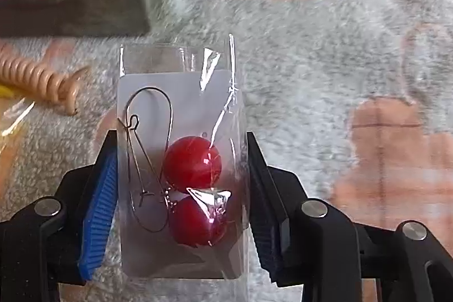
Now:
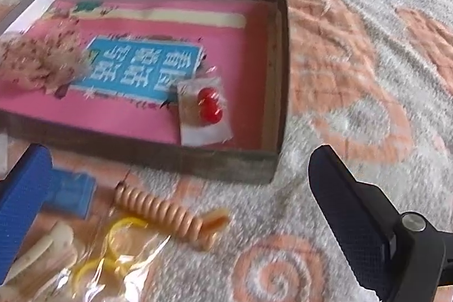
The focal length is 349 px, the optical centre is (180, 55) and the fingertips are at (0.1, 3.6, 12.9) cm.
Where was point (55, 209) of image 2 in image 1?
out of view
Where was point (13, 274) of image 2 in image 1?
out of view
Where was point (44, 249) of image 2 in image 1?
out of view
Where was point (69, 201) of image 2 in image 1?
out of view
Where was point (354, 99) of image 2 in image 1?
out of view
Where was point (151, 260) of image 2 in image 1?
[13, 130]
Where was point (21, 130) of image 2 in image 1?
out of view
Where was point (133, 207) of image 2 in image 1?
out of view
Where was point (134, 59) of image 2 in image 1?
out of view
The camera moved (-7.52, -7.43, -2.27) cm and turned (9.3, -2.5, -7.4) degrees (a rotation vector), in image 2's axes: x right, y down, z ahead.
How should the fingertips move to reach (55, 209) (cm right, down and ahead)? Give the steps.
Match in image 1: out of view, so can't triangulate
Estimated depth ≈ 20.8 cm
Right of the camera ≈ -8.4 cm
Down from the camera ≈ 10.4 cm
From the fingertips = (right, down, depth) - fingertips = (-8.4, 10.4, 20.8) - (0.1, 3.6, 12.9) = (-8.5, 6.8, 7.9) cm
Would the fingertips close on that exact spot? no
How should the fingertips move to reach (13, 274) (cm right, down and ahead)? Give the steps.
Match in image 1: out of view, so can't triangulate
Estimated depth ≈ 16.9 cm
Right of the camera ≈ -10.5 cm
Down from the camera ≈ 13.8 cm
From the fingertips = (right, down, depth) - fingertips = (-10.5, 13.8, 16.9) - (0.1, 3.6, 12.9) = (-10.6, 10.2, 4.0) cm
Would the fingertips close on that exact spot? no
